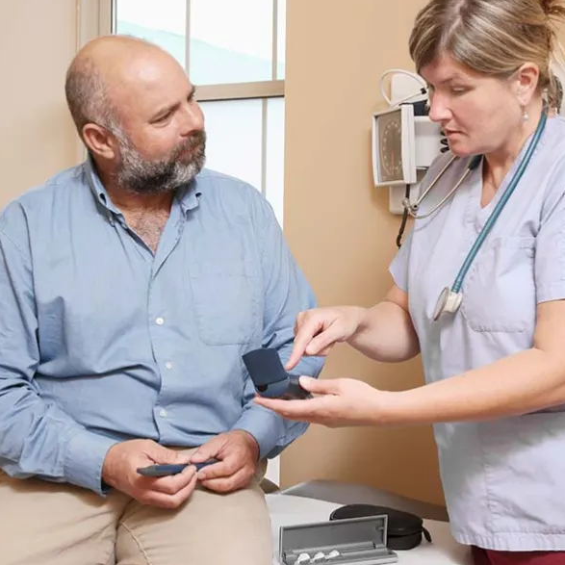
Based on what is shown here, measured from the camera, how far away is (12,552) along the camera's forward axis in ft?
5.02

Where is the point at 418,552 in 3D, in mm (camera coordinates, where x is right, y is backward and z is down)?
(244, -1741, 484)

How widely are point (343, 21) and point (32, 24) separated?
134cm

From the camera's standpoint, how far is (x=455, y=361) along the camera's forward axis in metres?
1.61

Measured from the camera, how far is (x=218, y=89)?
2.89 m

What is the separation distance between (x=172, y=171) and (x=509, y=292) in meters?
0.65

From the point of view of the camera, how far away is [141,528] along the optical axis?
161 centimetres

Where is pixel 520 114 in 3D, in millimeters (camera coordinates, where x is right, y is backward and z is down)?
(389, -1555, -275)

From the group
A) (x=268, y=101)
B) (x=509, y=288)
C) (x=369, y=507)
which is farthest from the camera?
(x=268, y=101)

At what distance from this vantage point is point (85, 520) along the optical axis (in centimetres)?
160

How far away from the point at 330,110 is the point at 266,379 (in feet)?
2.99

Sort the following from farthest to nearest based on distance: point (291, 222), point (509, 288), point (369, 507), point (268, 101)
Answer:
1. point (268, 101)
2. point (291, 222)
3. point (369, 507)
4. point (509, 288)

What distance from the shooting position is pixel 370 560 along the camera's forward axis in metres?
1.69

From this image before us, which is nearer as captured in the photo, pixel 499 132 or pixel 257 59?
pixel 499 132

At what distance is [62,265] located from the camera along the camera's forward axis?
1.70 metres

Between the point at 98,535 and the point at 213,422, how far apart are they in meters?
0.27

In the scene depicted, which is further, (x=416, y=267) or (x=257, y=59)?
(x=257, y=59)

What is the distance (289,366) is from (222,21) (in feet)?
5.62

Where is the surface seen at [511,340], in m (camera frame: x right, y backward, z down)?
(0.36, -1.51, 0.09)

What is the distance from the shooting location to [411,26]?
2105 mm

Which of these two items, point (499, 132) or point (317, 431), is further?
point (317, 431)

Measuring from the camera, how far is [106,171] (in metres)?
1.81

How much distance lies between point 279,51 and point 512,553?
174 centimetres
